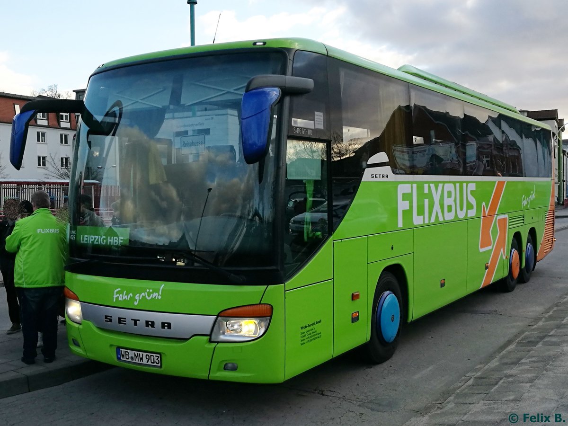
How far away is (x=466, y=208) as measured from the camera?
911cm

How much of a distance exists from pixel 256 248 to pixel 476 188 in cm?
577

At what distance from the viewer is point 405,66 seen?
27.0ft

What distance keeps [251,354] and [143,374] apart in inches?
85.4

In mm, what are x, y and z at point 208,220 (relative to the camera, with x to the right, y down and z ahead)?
(-616, 64, 4945)

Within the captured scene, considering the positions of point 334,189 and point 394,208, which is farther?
point 394,208

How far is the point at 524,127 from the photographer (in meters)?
12.9

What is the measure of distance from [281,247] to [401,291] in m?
2.88

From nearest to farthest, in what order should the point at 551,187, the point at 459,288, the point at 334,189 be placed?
the point at 334,189 < the point at 459,288 < the point at 551,187

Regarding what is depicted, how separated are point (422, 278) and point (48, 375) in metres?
4.45

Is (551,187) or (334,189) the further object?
(551,187)

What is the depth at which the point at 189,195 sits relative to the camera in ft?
16.6

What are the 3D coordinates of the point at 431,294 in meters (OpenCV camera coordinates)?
(1.92, 1.06, 7.88)

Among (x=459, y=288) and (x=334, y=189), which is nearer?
(x=334, y=189)

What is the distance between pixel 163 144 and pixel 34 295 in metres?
2.37

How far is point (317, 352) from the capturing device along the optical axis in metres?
5.39

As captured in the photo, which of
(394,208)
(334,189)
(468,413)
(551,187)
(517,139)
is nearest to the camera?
(468,413)

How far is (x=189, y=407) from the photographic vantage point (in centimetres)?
548

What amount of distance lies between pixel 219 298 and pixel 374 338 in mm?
2380

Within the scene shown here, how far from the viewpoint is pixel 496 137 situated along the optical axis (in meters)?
10.9

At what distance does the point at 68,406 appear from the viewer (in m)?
5.56

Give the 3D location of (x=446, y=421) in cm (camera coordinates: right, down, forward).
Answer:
(127, 164, 476)

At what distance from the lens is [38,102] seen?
5844 millimetres
